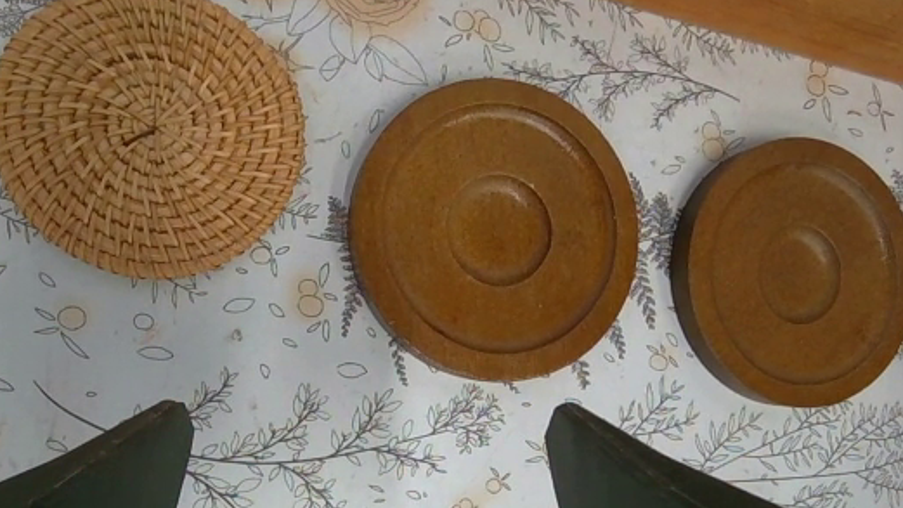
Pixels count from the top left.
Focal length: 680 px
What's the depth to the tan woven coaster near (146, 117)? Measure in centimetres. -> About 21.9 cm from the camera.
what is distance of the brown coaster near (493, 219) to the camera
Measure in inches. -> Maybe 9.7 in.
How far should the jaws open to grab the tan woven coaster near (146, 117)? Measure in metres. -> I'd put it at 0.097 m.
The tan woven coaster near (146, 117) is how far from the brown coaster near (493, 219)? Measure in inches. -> Roughly 4.9 in.
